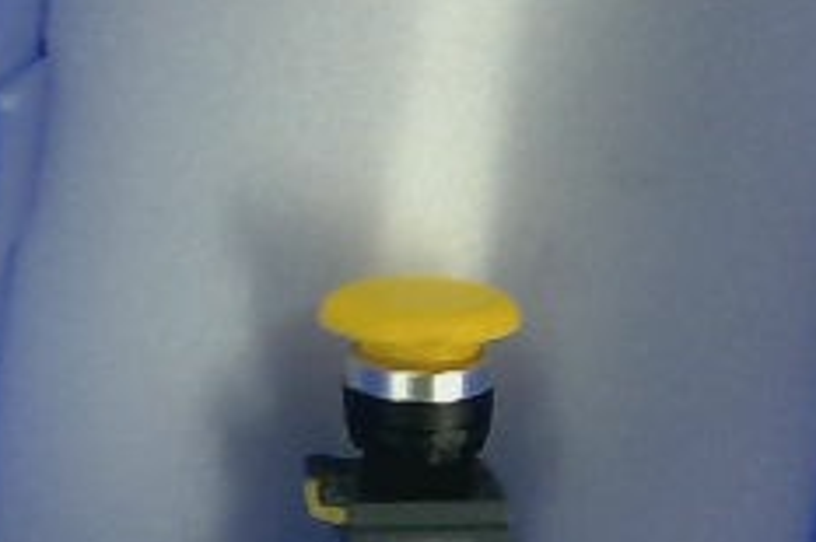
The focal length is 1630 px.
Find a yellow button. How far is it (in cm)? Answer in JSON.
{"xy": [404, 319], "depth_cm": 30.6}
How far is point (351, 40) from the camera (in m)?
0.329
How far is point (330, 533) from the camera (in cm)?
33.6
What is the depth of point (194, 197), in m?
0.330
